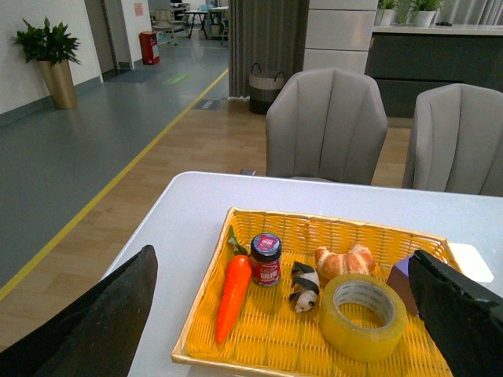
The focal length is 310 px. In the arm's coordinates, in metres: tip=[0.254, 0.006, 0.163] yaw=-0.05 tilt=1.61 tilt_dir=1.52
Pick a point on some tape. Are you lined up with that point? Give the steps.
Tape: at (363, 314)
Where the gripper would land if lowered vertically: below the picture
Offset right in the picture ~ 0.169 m
Offset up in the picture ~ 0.249 m
Picture right, in the arm's axes = (cos(yaw), sin(yaw)) = (cos(-0.05), sin(-0.05)) = (0.999, -0.050)
Picture up, in the arm's axes = (-sin(yaw), cos(yaw)) = (0.050, 0.999)
Move = offset right * picture right + offset up * picture up = 0.169 * (0.999, -0.050) + 0.249 * (0.050, 0.999) = (0.181, 0.240) m
New position = tip + move = (0.254, 0.006) + (0.181, 0.240) = (0.435, 0.246) m
Distance to move = sqrt(0.181**2 + 0.240**2) = 0.301 m
Lined up (within 0.02 m)? 0.301 >= 0.02, so no
